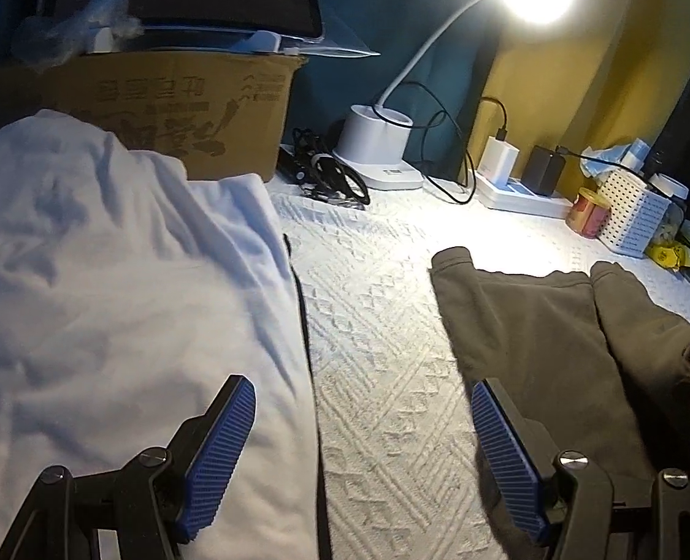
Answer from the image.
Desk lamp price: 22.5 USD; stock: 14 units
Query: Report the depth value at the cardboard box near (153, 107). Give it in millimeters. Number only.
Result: 241
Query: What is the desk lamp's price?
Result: The desk lamp's price is 22.5 USD.
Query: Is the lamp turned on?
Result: Yes, the lamp is on.
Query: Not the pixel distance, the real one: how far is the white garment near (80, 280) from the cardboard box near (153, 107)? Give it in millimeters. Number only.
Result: 161
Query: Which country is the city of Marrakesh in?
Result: Morocco
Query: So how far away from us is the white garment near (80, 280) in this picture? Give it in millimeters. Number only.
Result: 150
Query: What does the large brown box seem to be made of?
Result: Corrugated cardboard
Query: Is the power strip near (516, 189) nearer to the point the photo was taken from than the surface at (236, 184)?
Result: No
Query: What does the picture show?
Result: A two-jawed gripper is over a table with a white textured cover, with white and brownish fabric items laid out and a lit lamp, a cardboard box and chargers behind them.
